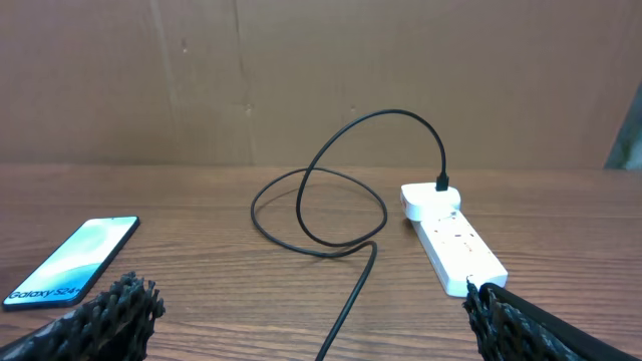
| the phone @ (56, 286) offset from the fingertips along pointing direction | 7.6 in |
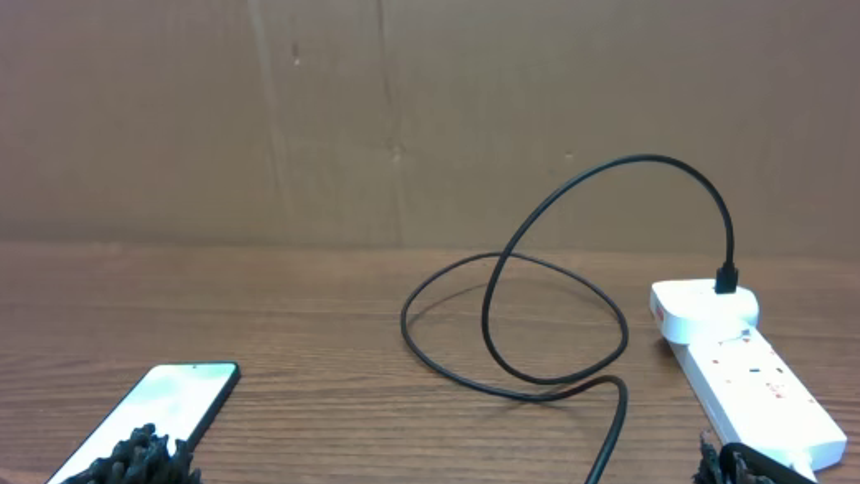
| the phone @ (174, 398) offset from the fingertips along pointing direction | 9.6 in |
